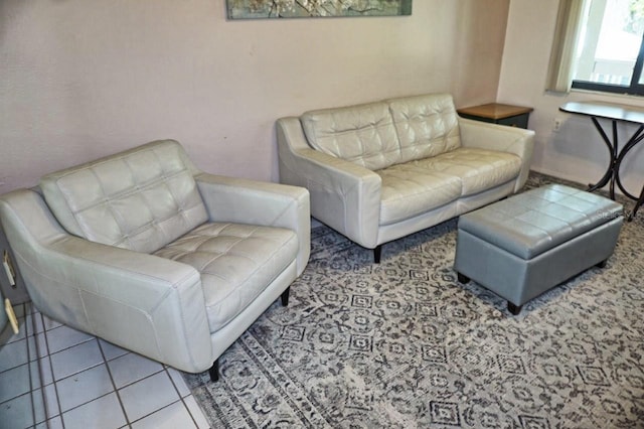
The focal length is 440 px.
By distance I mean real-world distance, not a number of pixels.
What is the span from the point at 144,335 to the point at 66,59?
145 centimetres

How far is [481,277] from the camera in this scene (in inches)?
93.4

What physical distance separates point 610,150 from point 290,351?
308cm

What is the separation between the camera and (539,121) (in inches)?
163

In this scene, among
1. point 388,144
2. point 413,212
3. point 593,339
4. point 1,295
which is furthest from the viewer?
point 388,144

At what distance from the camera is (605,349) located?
2018 millimetres

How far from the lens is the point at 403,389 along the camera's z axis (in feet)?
5.97

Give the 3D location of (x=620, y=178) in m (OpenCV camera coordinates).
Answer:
(2.55, -0.31, 3.73)

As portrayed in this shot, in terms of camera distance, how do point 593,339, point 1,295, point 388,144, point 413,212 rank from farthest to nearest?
point 388,144 → point 413,212 → point 593,339 → point 1,295

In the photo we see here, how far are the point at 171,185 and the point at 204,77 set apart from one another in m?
0.75

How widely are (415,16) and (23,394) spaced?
136 inches

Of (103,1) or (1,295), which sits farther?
(103,1)

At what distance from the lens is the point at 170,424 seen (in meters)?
1.70

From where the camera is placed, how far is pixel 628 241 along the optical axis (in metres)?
2.97

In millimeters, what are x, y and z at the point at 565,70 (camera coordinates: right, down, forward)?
(2107, -1243, 3777)

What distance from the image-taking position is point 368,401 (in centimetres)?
177

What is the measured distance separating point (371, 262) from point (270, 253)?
3.15ft

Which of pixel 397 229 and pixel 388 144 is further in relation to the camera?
pixel 388 144

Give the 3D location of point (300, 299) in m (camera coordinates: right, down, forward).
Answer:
(-0.12, 0.48, 2.44)

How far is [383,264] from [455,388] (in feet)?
3.42

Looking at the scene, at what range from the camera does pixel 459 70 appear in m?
3.94

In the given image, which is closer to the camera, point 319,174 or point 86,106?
point 86,106

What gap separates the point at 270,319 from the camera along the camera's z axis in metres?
2.28
